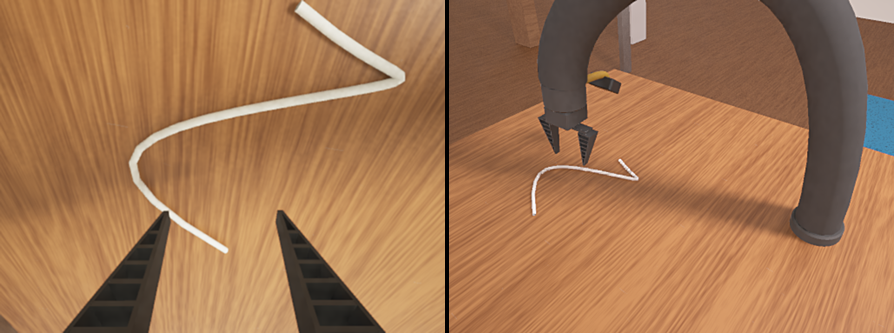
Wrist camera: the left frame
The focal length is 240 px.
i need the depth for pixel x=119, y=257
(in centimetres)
roughly 27.3 cm
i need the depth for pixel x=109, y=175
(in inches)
roughly 8.0 in
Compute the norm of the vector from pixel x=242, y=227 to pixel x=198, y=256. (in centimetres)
roughly 6.9 cm
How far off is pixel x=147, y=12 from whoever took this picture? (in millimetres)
roughly 133 mm
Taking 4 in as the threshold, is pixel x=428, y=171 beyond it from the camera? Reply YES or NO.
YES
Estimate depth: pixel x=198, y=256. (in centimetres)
roughly 26.5 cm
